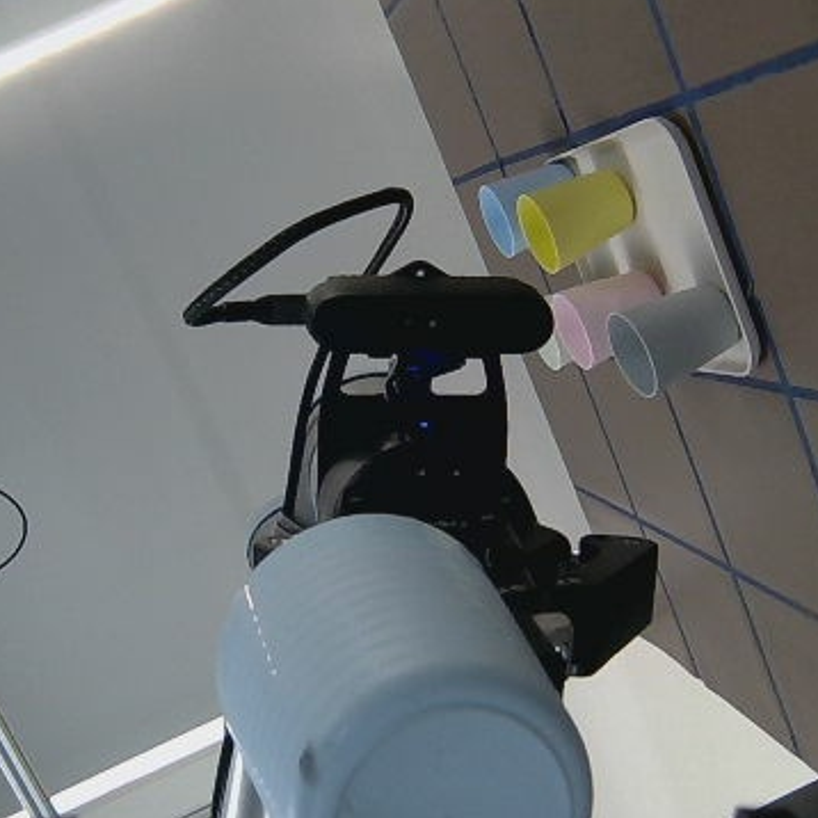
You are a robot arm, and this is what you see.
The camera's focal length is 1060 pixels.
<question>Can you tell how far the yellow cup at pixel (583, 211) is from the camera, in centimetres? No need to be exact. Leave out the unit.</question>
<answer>94</answer>
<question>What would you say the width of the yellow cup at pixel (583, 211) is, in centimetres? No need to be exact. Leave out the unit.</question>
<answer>6</answer>
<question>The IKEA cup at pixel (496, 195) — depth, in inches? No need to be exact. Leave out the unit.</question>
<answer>41</answer>
